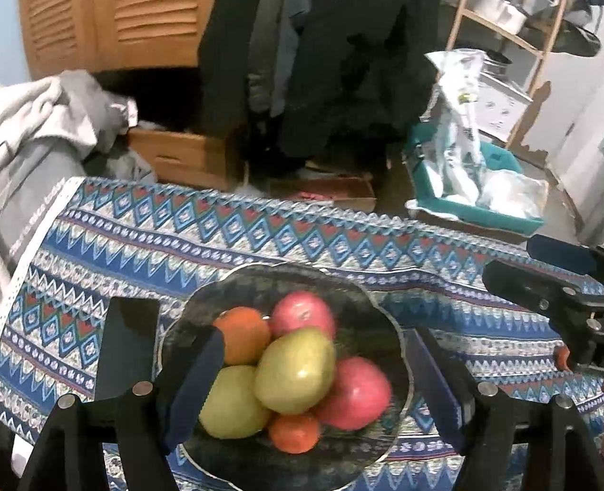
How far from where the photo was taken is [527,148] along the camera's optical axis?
1.407 meters

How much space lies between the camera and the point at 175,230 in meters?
0.364

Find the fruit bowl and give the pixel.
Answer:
(364,464)

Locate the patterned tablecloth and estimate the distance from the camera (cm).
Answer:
(316, 235), 39.1 cm

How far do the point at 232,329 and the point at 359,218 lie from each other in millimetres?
239

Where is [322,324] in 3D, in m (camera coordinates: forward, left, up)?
(0.276, -0.019, -0.076)

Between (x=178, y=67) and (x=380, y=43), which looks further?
(x=178, y=67)

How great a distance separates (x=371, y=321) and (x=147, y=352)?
0.827ft

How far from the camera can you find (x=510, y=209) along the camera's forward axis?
55.0 cm

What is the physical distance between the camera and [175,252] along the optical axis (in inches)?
13.89

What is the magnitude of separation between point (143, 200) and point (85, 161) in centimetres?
39.7

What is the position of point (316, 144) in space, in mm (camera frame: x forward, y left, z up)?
(561, -29, 202)

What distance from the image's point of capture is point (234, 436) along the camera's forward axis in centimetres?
21.5

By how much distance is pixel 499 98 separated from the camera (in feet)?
1.906

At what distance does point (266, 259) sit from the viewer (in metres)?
0.370

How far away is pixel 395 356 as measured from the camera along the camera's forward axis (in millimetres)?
269

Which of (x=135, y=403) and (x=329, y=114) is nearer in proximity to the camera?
(x=135, y=403)

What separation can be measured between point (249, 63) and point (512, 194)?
640 millimetres

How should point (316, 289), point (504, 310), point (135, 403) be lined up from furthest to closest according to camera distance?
point (504, 310), point (316, 289), point (135, 403)
